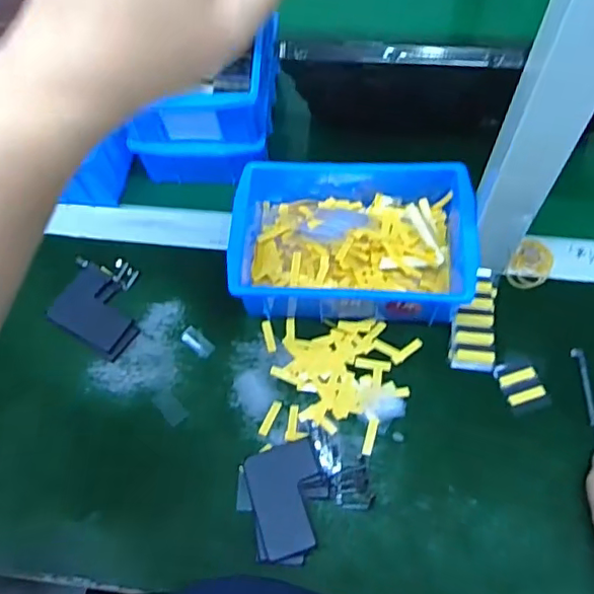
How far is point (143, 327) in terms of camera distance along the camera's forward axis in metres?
0.513

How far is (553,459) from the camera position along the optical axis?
0.439m

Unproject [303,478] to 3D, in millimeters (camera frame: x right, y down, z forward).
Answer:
(5, 139, 428)

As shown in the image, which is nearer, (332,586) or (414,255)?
(332,586)

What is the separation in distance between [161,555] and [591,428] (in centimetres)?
35.3

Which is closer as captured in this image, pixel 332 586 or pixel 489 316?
pixel 332 586

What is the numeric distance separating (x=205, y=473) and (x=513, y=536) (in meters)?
0.242

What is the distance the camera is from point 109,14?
179 millimetres

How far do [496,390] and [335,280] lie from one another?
16.5 centimetres

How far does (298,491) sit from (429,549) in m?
0.107

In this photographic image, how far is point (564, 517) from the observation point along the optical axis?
16.53 inches

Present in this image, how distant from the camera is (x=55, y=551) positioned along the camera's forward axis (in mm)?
428

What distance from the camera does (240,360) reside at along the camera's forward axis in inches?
19.43

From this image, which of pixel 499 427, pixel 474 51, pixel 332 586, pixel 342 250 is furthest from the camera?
pixel 342 250

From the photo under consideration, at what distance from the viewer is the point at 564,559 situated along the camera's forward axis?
409 millimetres

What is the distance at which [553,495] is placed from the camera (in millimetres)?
428

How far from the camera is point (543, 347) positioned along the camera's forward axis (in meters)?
0.484

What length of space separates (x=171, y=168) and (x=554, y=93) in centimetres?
36.3

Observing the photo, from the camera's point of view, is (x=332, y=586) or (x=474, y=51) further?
(x=332, y=586)

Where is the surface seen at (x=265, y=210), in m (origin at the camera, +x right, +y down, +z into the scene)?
(-0.031, -0.085, 0.552)

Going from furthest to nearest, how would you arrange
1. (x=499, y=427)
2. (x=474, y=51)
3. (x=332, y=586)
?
(x=499, y=427)
(x=332, y=586)
(x=474, y=51)

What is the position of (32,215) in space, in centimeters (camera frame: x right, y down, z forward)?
(-11.4, -3.5, 24.2)

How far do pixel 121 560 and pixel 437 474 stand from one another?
0.829ft
